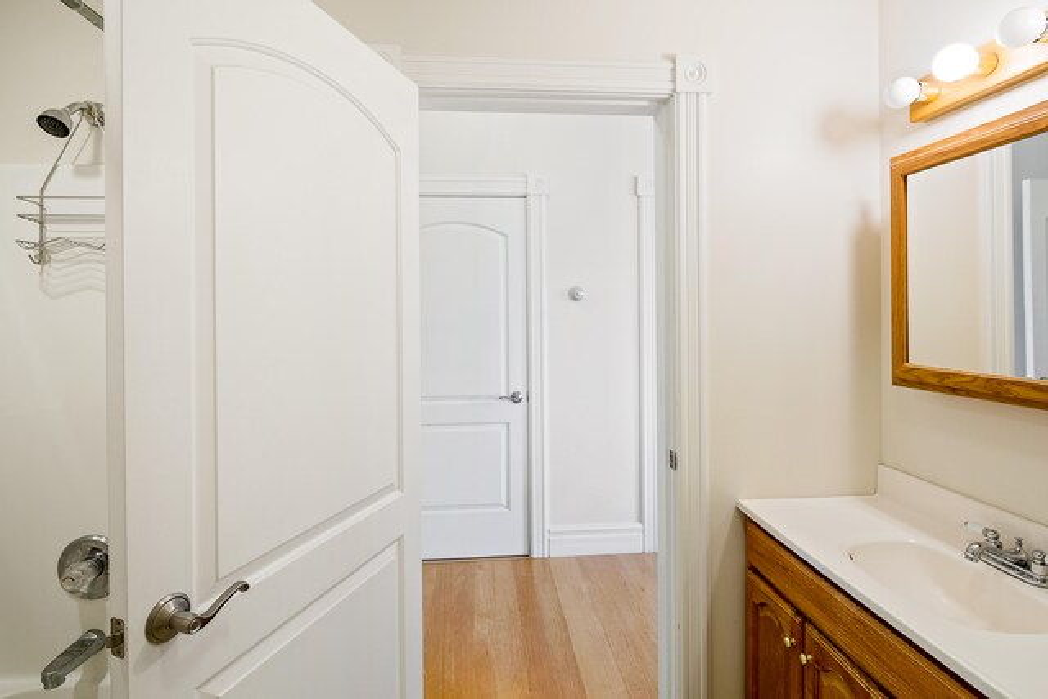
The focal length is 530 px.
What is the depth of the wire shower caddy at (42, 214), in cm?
128.3
